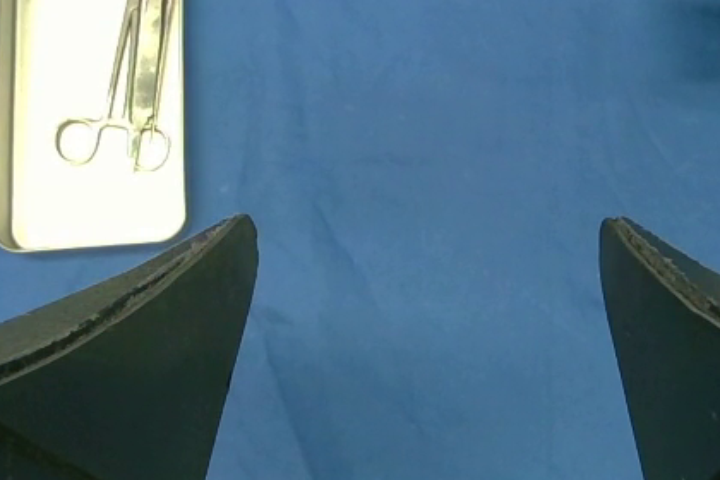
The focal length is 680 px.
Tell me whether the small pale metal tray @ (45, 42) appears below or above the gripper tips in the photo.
above
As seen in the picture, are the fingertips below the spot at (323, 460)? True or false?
false
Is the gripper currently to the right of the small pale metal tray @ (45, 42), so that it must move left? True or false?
true
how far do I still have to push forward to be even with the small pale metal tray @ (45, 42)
roughly 19.3 cm
